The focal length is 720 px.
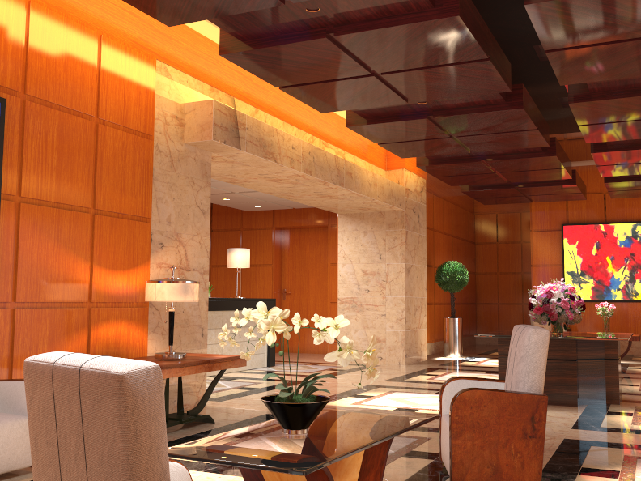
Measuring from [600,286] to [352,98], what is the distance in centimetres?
1019

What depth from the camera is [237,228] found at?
15.9 metres

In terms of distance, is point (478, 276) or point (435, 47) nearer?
point (435, 47)

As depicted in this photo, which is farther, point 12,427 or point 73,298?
point 73,298

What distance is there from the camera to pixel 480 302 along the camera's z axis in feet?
62.4

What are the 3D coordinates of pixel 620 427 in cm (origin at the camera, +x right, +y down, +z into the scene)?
(268, 168, 645)

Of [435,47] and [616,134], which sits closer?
[435,47]

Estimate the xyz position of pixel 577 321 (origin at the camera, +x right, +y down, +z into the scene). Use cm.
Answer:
(295, 92, 825)

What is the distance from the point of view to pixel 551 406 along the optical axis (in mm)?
7716

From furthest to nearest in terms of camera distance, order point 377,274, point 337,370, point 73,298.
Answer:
point 377,274, point 337,370, point 73,298

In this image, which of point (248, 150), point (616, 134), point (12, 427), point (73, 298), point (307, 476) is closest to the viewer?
point (307, 476)

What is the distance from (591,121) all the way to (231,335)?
237 inches

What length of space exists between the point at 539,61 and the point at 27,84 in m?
6.27

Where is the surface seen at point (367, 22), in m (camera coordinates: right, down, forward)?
(0.38, -1.76, 5.76)

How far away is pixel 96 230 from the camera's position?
618cm

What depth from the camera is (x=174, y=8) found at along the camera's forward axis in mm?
5338

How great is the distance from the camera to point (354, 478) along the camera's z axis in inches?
142

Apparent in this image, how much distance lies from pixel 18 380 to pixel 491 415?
3024mm

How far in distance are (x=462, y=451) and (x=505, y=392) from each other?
429 millimetres

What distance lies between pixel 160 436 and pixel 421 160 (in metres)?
10.2

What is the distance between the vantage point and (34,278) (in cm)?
555

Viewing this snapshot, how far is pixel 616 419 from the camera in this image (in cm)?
689

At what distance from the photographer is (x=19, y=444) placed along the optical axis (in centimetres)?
445
